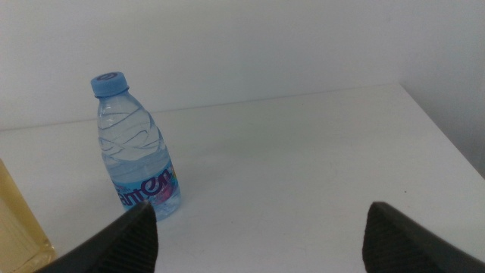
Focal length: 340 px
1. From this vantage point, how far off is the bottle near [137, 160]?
about 34 cm
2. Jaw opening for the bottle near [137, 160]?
about 6 cm
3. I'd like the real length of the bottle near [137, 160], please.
about 17 cm
